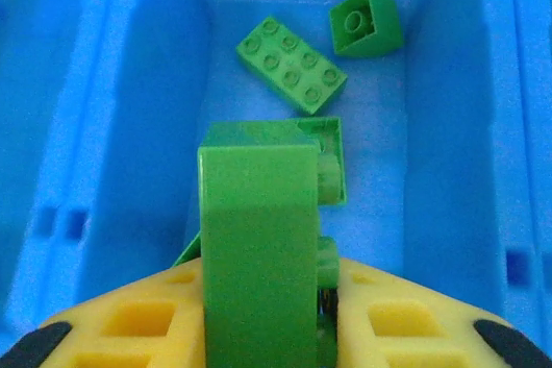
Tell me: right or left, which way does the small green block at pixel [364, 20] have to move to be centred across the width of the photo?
left
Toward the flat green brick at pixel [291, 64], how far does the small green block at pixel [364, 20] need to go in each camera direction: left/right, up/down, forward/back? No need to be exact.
left by 4 centimeters, down by 3 centimeters, forward by 0 centimeters
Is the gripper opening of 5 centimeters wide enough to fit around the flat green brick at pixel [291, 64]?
yes
